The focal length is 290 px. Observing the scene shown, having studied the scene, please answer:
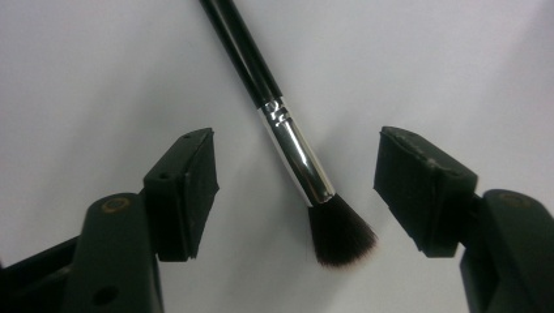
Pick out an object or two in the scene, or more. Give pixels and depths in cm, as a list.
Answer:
- makeup brush [288,138]: 11.6 cm

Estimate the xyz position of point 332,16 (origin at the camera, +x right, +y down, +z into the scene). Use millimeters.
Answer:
(24, -59, 119)

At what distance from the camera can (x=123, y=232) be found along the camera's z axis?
2.37 inches

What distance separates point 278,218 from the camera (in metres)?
0.129

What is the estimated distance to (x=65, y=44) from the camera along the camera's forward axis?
0.116 metres

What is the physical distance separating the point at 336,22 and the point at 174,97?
2.98 inches

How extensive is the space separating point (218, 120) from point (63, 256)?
0.244 ft

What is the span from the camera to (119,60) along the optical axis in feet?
0.386

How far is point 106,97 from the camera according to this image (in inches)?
4.70

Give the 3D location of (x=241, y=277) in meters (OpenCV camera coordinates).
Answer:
(-0.016, 0.056, 0.132)

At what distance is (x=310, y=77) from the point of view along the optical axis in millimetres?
122

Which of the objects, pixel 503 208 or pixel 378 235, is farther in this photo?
pixel 378 235

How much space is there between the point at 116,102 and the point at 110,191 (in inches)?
1.53

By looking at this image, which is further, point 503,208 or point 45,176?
point 45,176

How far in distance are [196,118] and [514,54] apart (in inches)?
5.59

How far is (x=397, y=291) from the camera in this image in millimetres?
136

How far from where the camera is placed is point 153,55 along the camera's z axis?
118mm
